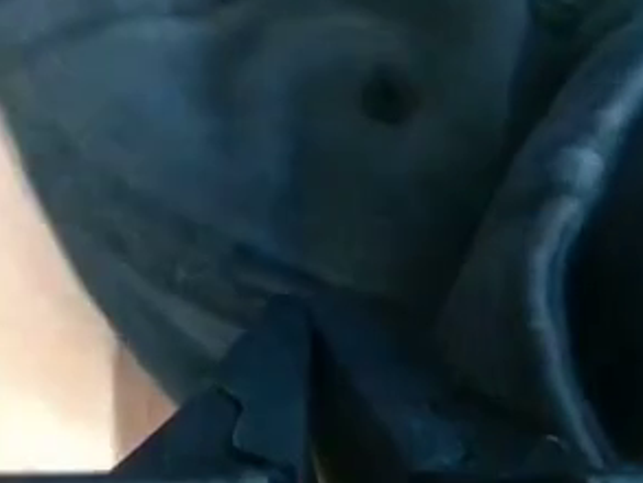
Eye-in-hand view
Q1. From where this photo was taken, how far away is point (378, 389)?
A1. ~7.5 cm

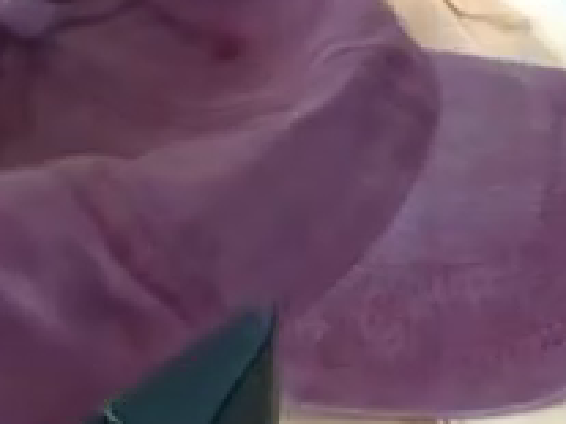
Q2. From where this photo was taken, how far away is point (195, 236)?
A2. ~21.2 cm

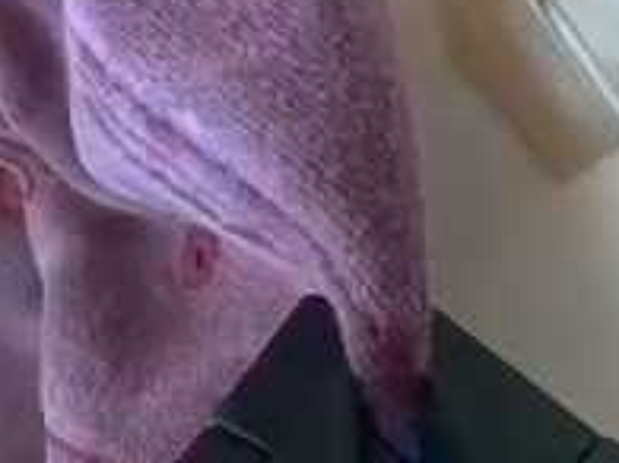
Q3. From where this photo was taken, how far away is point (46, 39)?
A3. ~16.0 cm

